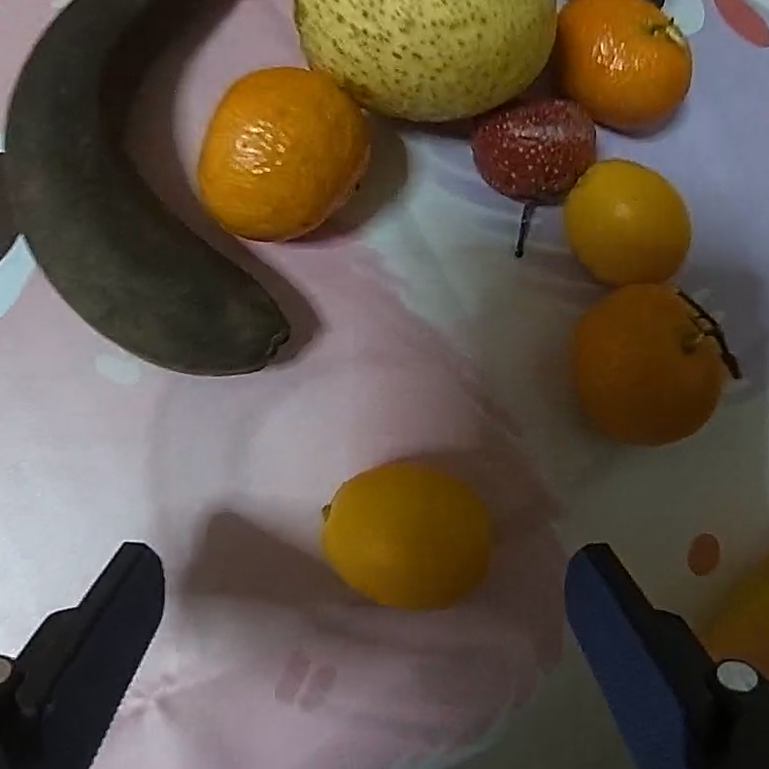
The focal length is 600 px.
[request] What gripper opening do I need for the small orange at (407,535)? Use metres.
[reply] 0.037 m.
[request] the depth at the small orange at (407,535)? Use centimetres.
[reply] 11.5 cm.
